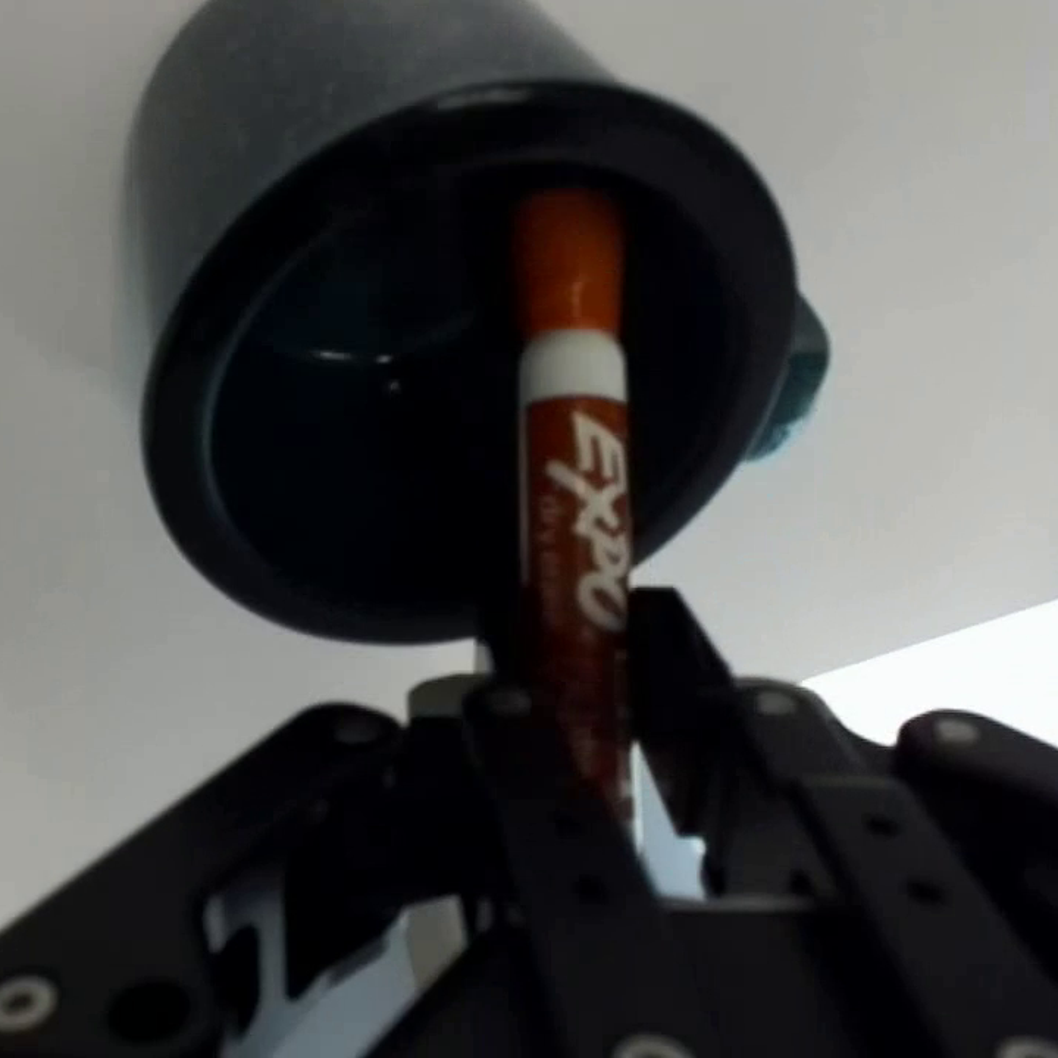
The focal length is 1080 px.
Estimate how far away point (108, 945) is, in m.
0.088
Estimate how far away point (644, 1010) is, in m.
0.073
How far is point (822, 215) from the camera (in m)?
0.261
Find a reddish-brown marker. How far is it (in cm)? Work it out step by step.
Pixel: (573, 376)
Opposite edges: (522, 506), (629, 503)
Size in the image = sqrt((629 - 522)^2 + (506 - 503)^2) = 107 px
Actual size: about 1.5 cm
Depth = focal length * actual size / size in the image = 1080 * 1.5 / 107 = 15.1 cm
